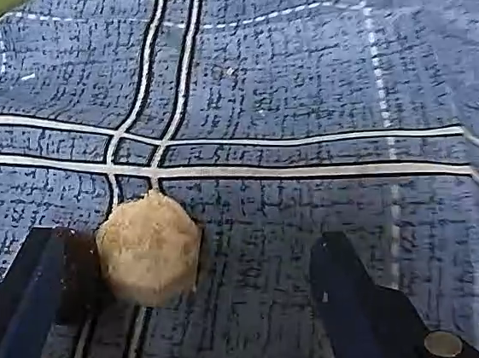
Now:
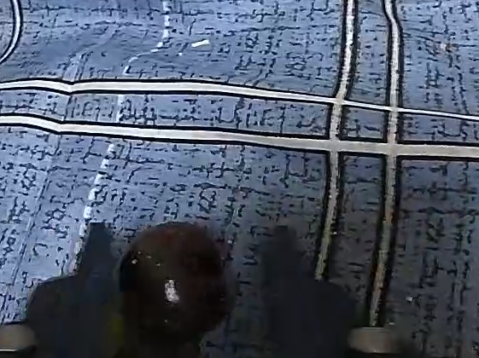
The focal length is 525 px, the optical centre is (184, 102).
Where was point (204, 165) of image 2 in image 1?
[19, 185]
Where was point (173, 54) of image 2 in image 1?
[5, 87]
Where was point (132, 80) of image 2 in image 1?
out of view
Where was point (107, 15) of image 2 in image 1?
out of view
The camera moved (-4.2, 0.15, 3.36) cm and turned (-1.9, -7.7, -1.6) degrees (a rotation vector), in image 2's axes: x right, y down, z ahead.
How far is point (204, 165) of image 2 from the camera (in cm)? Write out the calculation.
Same point in image 1: (19, 185)
Lens distortion: too large to triangulate
Depth by eye ~ 15.3 cm
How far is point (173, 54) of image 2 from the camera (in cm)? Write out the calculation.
Same point in image 1: (5, 87)
Lens distortion: too large to triangulate
Depth by eye ~ 18.5 cm
